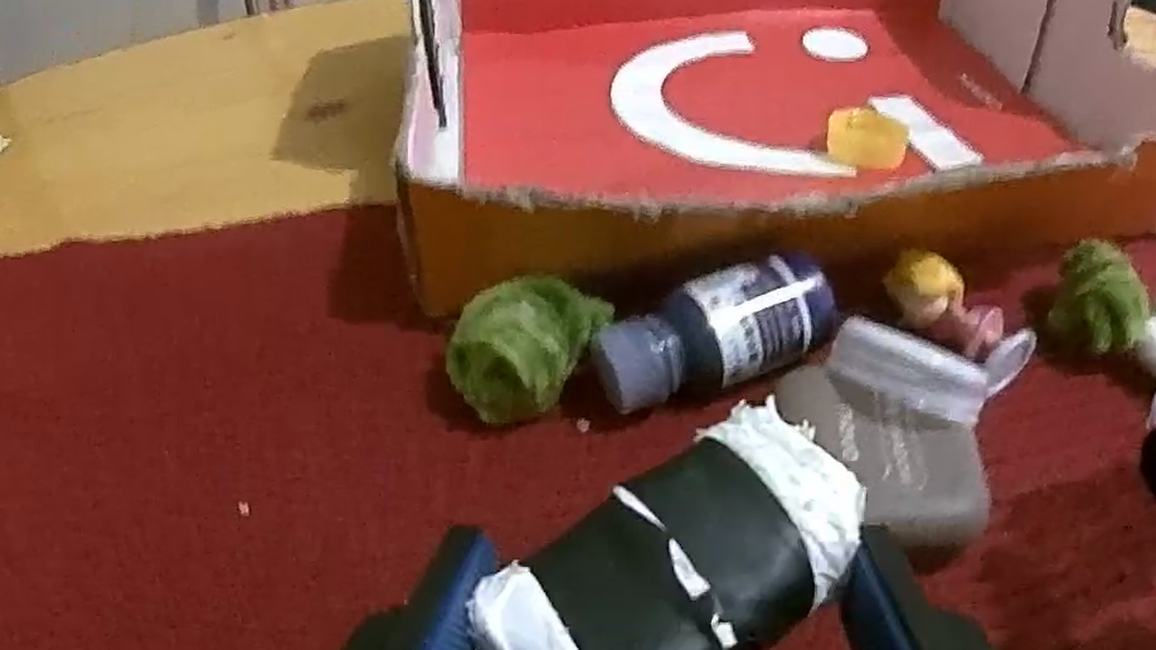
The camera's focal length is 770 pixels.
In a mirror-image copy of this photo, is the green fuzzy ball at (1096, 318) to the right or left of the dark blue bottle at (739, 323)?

left

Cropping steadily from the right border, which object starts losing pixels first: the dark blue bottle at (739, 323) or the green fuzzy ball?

the green fuzzy ball

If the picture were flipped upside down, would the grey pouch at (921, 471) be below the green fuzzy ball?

no

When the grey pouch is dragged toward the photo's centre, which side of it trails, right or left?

right

